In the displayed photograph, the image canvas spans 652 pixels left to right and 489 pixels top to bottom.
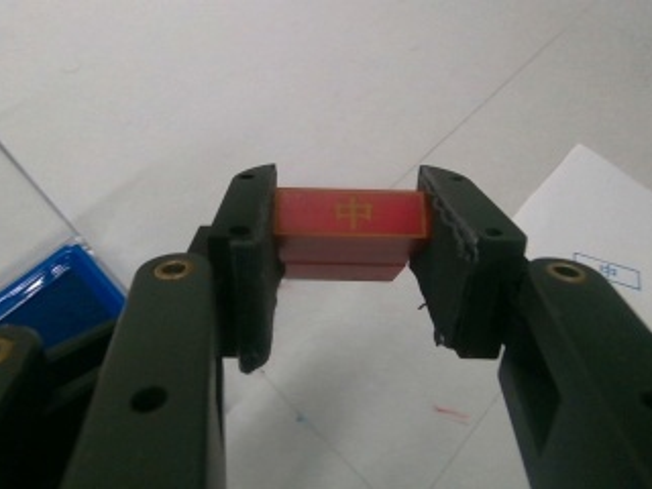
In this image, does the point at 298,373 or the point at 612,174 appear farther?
the point at 612,174

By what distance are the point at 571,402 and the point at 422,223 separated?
0.052 metres

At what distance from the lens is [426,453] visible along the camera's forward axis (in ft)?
0.531

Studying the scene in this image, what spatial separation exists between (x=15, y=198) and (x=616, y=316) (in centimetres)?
22.8

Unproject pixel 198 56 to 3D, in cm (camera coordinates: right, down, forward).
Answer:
(-7.2, -10.6, 24.7)

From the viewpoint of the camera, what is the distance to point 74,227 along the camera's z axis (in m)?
0.192

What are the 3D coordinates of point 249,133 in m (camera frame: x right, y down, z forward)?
(-0.039, -0.056, 0.224)

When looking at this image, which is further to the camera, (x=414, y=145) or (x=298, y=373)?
(x=414, y=145)

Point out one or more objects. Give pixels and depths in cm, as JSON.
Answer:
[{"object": "red tile", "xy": [349, 233], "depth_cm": 10.0}, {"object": "blue box", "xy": [51, 296], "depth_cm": 16.2}]

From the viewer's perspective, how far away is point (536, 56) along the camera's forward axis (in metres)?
0.268

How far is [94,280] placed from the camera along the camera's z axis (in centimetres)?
16.5

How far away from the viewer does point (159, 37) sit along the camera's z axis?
0.822ft

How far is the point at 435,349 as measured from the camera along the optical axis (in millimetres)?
180

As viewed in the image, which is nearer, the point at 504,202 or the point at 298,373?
the point at 298,373

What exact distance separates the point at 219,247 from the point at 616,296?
0.068 m

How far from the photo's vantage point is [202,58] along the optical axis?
0.808 feet

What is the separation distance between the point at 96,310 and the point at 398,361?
0.383 feet

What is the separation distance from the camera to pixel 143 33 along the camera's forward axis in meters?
0.251
